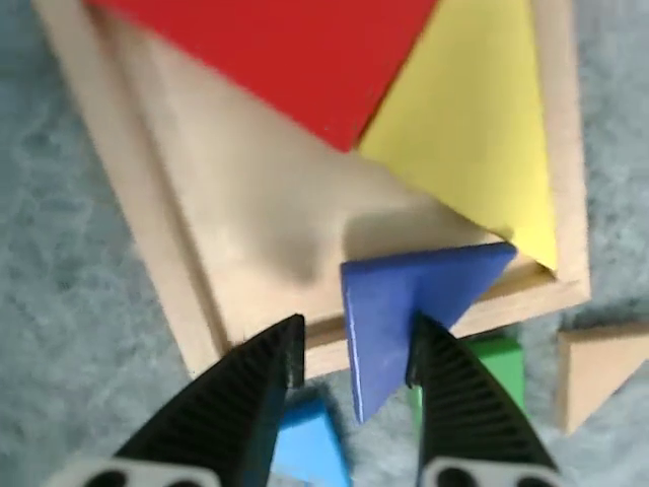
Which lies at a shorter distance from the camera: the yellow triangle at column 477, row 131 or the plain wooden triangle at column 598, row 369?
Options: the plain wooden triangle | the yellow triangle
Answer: the yellow triangle
